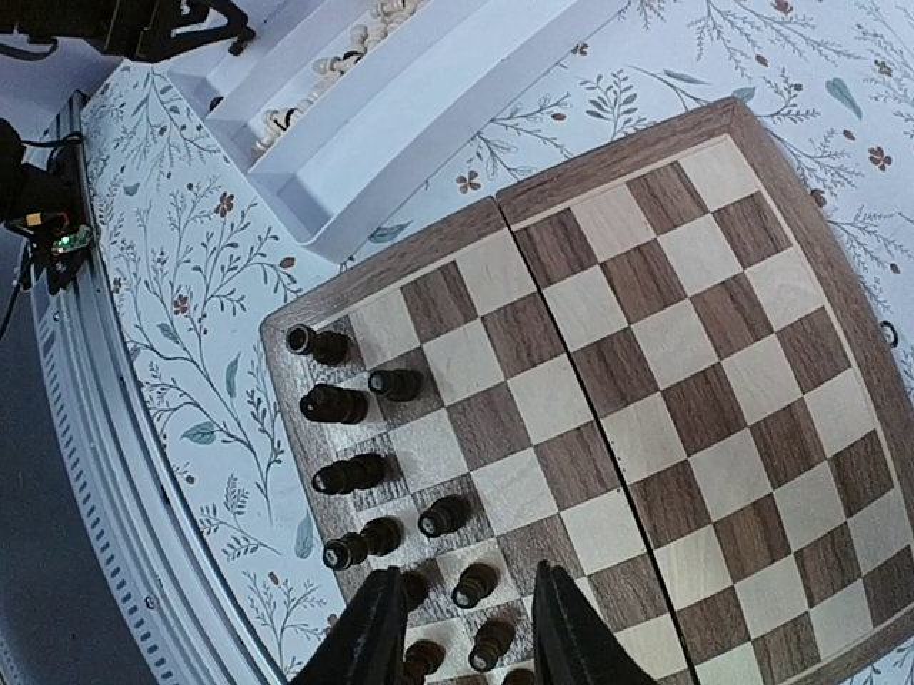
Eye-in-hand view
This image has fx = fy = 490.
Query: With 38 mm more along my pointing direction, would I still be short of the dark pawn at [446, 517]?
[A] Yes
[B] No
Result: [A]
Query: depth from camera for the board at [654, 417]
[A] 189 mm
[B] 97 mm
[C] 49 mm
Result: [A]
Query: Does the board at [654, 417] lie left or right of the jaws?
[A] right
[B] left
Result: [A]
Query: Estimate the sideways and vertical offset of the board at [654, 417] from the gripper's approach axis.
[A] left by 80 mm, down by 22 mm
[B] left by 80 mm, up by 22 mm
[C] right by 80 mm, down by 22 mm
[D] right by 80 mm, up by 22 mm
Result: [C]
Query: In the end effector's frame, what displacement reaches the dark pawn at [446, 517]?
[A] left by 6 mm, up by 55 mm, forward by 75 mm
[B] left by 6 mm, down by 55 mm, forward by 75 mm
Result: [B]
